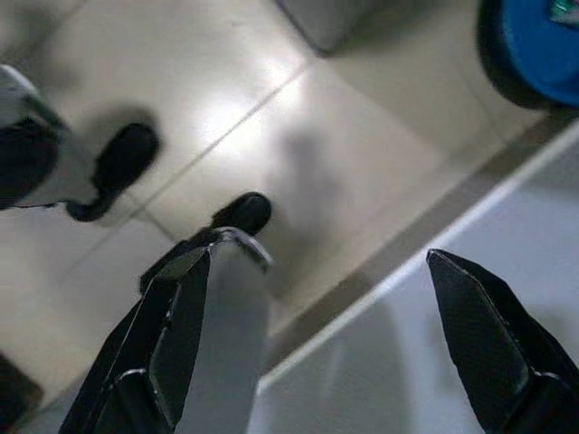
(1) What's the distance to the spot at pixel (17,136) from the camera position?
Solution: Approx. 0.295m.
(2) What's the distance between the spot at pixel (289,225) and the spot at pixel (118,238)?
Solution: Approx. 0.304m.
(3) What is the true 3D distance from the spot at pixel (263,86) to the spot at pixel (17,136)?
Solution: Approx. 0.390m.
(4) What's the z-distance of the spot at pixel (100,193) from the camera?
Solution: Approx. 0.593m.
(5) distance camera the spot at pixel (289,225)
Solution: Approx. 0.662m.
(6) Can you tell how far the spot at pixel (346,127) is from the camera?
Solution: Approx. 0.626m.
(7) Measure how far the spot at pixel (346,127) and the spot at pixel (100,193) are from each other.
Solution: Approx. 0.420m.
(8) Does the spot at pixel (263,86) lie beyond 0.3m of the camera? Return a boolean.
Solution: True
